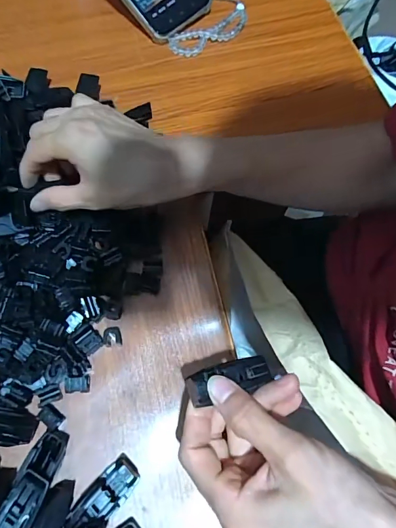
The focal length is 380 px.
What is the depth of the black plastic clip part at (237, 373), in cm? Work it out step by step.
Endpoints: (187, 393), (270, 369)
Physical span ≈ 5.2 cm
Apparent span = sqrt((270 - 187)^2 + (393 - 369)^2) = 86 px
Depth = focal length * physical span / apparent span = 380 * 5.2 / 86 = 23.0 cm
